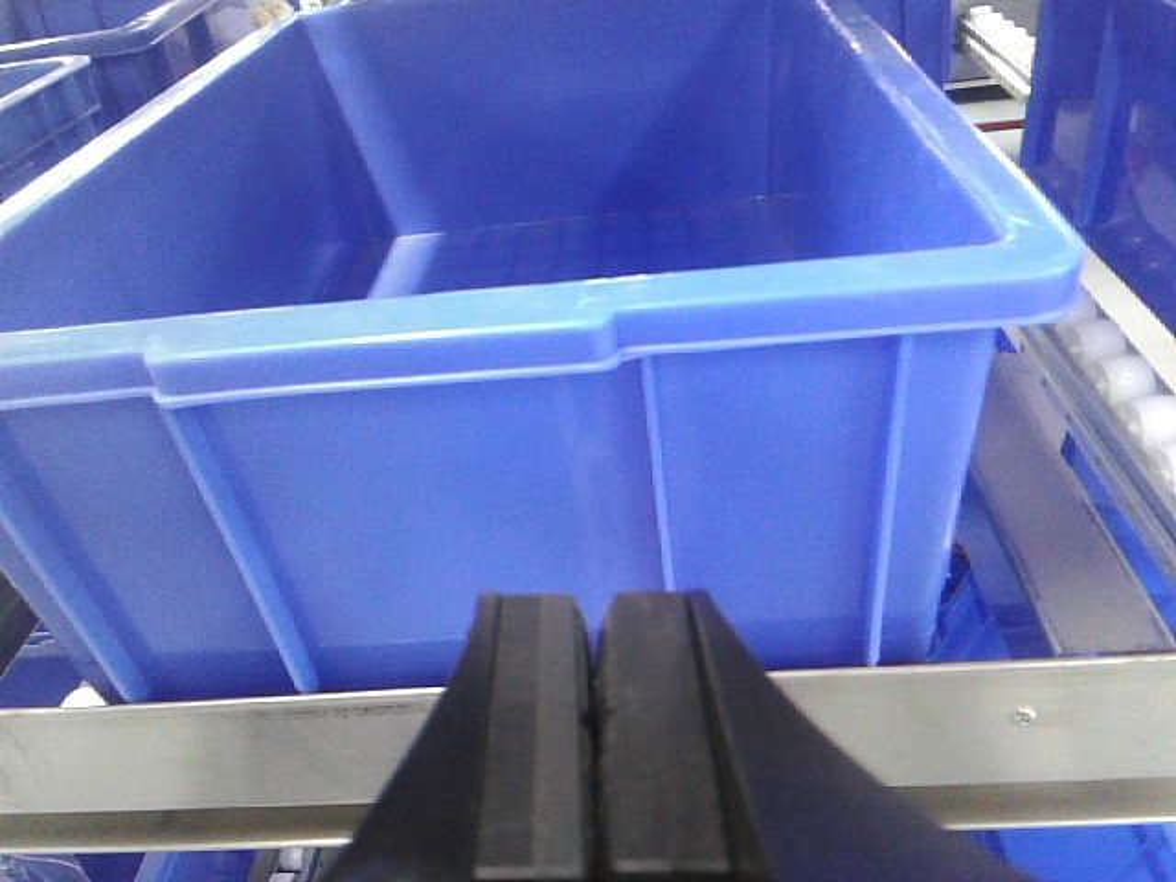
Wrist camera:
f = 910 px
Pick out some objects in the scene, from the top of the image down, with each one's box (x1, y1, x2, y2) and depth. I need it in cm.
- blue plastic bin: [0, 0, 1080, 700], 24.0 cm
- blue plastic bin: [1022, 0, 1176, 327], 54.1 cm
- blue plastic bin: [0, 57, 101, 198], 57.8 cm

